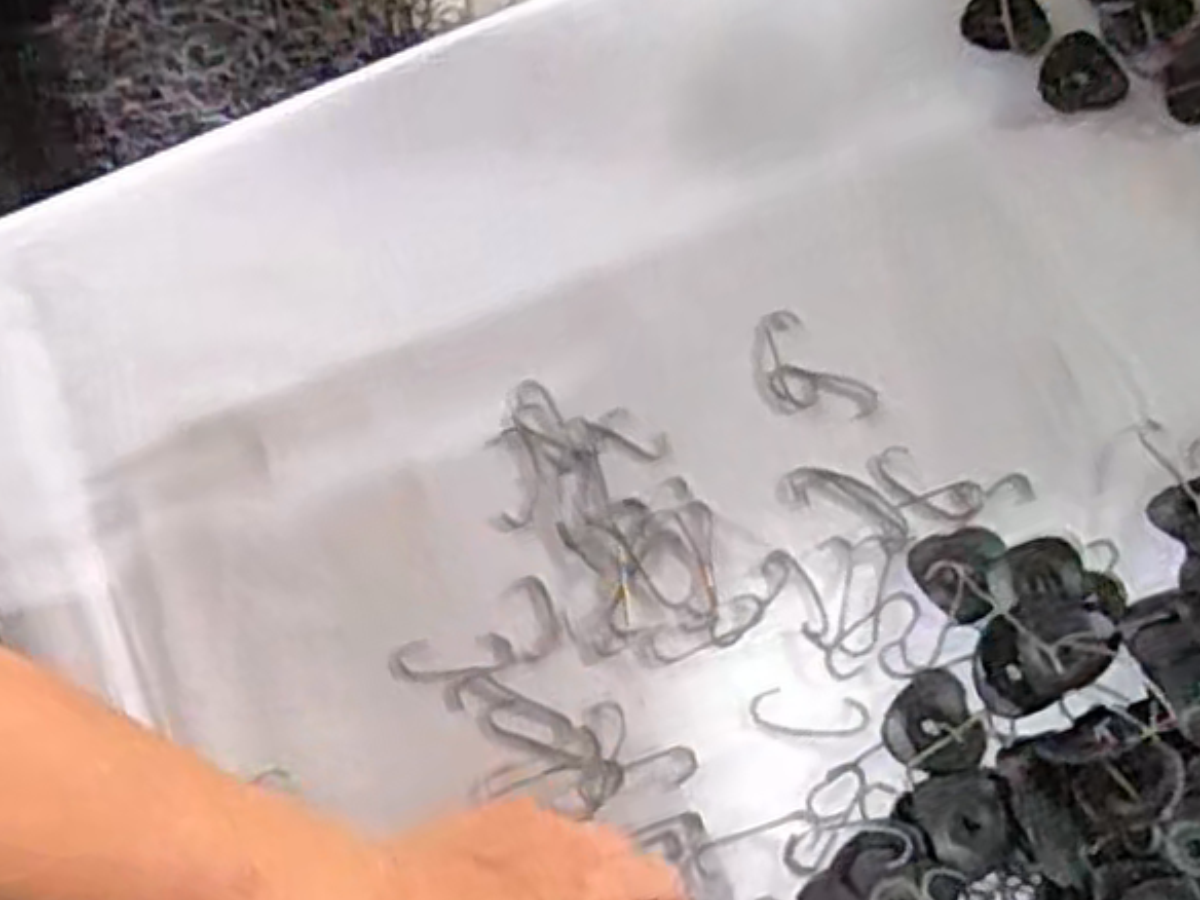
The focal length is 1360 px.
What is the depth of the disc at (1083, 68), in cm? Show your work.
Edges: (1037, 82), (1130, 82)
Real span ≈ 3.8 cm
Apparent span = 1130 - 1037 = 93 px
Distance from the camera = focal length · real span / apparent span = 1360 · 3.8 / 93 = 55.6 cm
